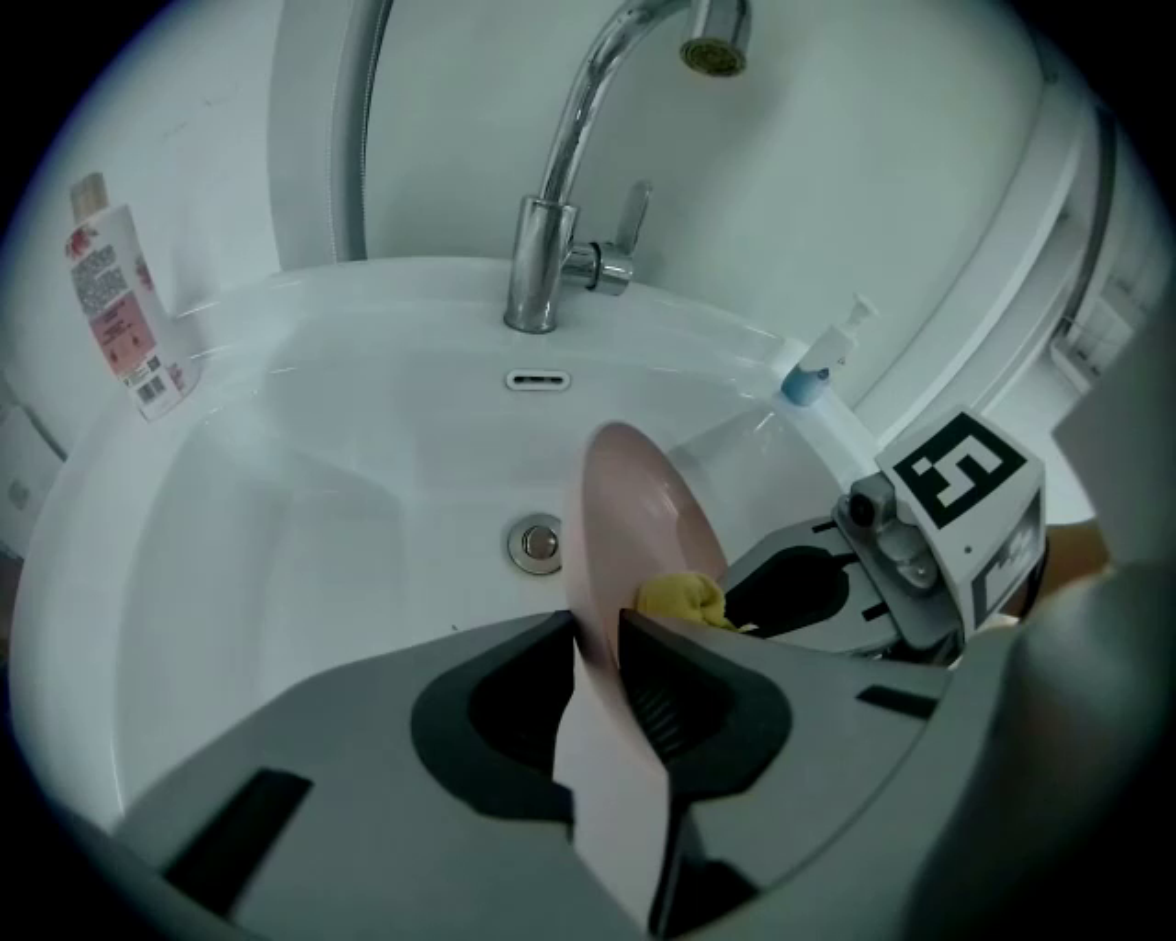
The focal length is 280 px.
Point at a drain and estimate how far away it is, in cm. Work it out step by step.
Pixel: (533, 541)
Edges: (534, 515), (534, 574)
Size in the image = 574 - 515 = 59 px
Actual size: about 5.7 cm
Depth = focal length * actual size / size in the image = 280 * 5.7 / 59 = 27.1 cm
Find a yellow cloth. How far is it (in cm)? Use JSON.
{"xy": [688, 596], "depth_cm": 14.1}
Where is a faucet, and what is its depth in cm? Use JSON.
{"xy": [548, 256], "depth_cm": 17.7}
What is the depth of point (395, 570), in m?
0.209
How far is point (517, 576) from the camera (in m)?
0.242
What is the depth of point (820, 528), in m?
0.145
